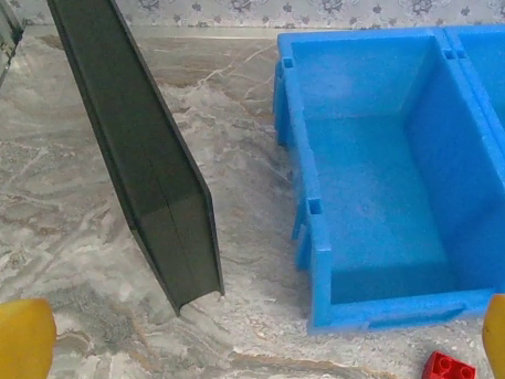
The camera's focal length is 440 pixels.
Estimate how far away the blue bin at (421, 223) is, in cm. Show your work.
Physical span ≈ 24.9 cm
Edge pixels: (390, 29), (436, 321)
Apparent span = √((436 − 390)² + (321 − 29)²) = 296 px
Depth = focal length × physical span ÷ apparent span = 440 × 24.9 ÷ 296 = 37.0 cm
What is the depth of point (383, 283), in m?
0.38
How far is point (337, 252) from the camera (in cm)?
39.0
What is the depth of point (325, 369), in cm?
34.0
